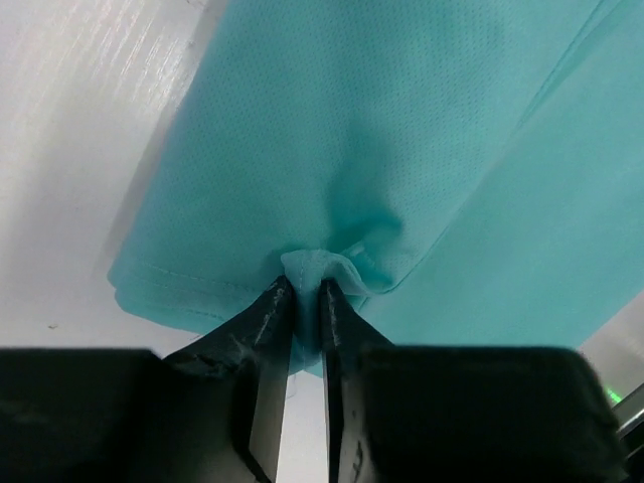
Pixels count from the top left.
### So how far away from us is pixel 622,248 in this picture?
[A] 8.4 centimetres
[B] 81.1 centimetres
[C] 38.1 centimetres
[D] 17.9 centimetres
D

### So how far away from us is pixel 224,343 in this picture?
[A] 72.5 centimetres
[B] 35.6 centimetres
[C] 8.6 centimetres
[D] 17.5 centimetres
C

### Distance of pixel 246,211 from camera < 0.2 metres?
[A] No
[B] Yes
B

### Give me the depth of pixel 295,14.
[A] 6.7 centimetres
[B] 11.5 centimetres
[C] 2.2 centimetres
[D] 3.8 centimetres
B

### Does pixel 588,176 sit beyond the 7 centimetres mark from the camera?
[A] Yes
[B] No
A

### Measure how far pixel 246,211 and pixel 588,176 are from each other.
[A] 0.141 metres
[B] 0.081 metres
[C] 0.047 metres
A

